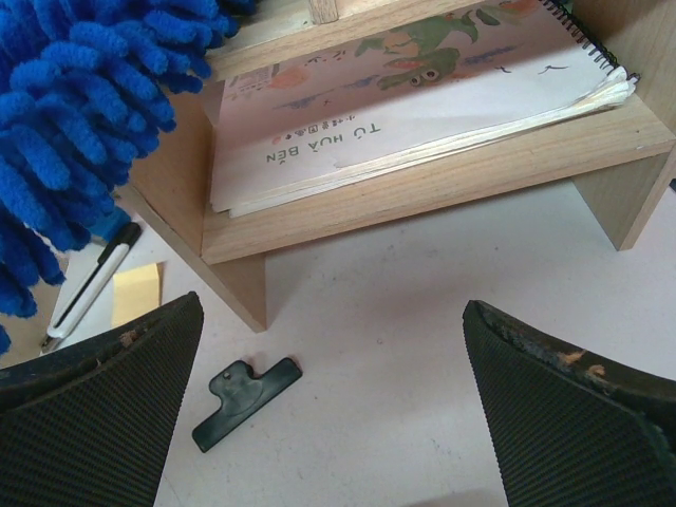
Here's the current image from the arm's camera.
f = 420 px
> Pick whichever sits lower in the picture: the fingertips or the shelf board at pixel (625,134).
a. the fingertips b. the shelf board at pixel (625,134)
a
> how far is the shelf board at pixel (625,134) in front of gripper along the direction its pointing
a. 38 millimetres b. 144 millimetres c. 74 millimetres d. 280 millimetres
b
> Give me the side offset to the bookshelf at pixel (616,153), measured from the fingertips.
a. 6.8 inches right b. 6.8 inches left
a
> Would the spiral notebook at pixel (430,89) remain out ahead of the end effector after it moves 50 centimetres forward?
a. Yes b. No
b
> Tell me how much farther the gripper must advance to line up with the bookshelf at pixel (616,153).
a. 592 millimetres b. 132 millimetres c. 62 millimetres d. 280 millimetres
b
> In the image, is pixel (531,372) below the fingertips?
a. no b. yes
b
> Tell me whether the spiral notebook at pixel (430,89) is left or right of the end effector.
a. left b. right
b
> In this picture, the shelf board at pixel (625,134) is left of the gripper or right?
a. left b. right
b
